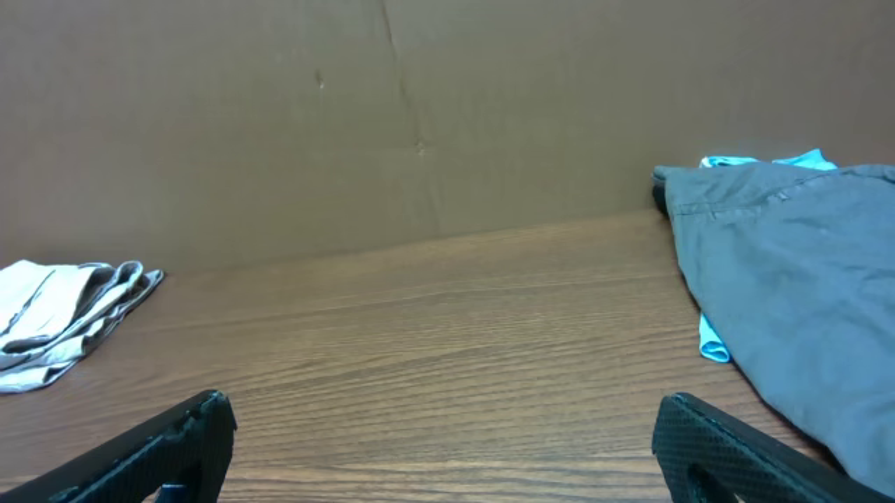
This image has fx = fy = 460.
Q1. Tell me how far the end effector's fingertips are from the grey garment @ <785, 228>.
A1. That's about 43.4 cm.

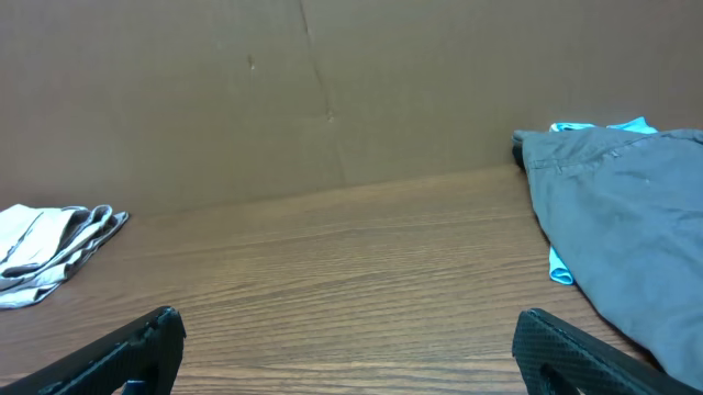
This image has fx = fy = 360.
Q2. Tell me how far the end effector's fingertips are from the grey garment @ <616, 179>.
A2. That's about 43.4 cm.

